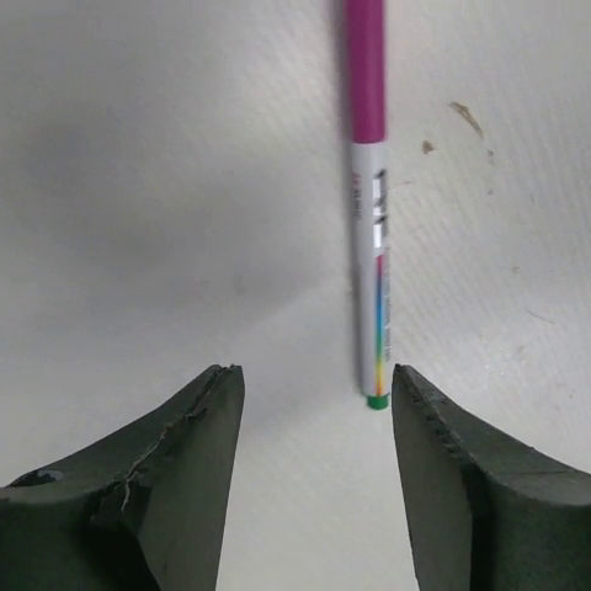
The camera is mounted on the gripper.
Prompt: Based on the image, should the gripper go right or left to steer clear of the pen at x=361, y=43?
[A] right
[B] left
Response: [B]

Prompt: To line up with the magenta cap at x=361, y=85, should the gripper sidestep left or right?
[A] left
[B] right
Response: [B]

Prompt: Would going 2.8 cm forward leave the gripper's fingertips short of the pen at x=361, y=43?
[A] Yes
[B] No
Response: [A]

